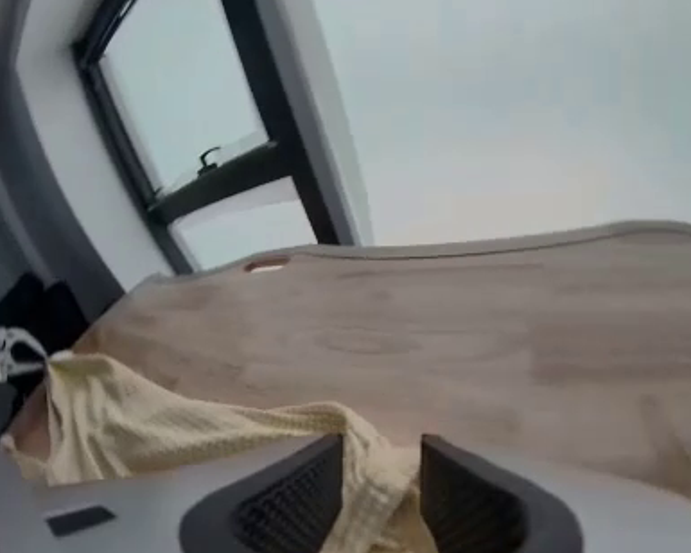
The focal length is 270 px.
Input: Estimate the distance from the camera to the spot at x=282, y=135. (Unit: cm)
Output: 65.7
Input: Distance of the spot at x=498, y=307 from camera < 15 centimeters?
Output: no
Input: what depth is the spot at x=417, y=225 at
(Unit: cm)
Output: 75.3
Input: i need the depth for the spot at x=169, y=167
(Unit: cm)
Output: 105.3
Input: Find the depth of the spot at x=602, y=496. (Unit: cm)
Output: 7.4
